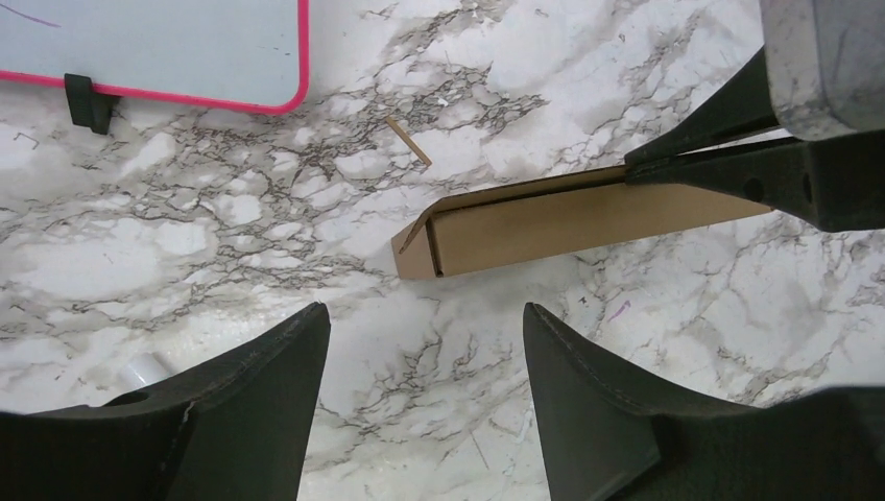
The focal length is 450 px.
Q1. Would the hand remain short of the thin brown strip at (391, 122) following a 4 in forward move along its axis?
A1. yes

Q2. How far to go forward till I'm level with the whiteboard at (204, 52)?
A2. 7.6 in

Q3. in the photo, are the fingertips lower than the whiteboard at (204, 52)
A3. yes

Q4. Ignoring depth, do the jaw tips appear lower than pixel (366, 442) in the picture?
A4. no

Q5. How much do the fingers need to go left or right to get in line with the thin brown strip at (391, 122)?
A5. left by 1.3 in

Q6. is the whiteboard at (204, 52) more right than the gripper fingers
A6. no

